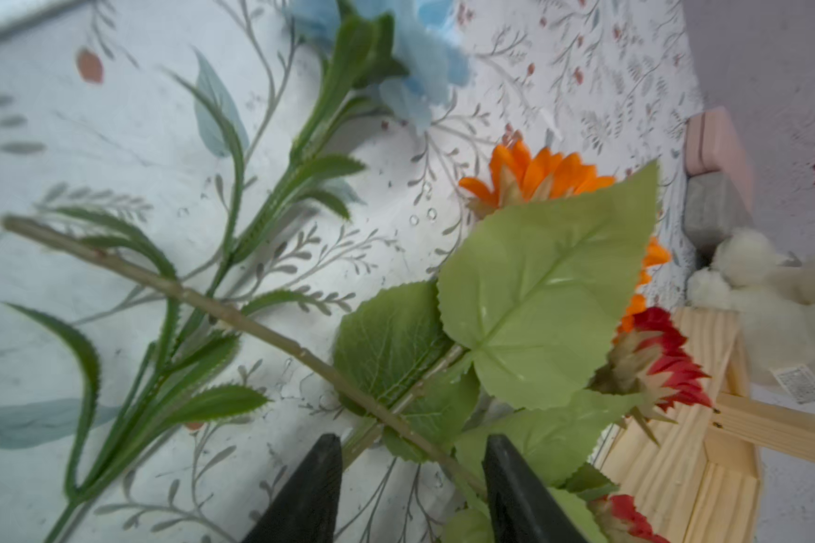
Query: Which direction, right or left, in the camera's frame, would you tell someone to slide the gripper so it sits level with the bare stem at [189, 295] side to side?
Result: Left.
Query: Gust hitting the bare stem at [189, 295] on its centre-facing side: would it move left or right in the photo?
Result: Left.
Query: On a round trip from its current spot to the green stem at [74, 504] and back, does the gripper's outbound leg head left in the camera view?
Result: Yes.
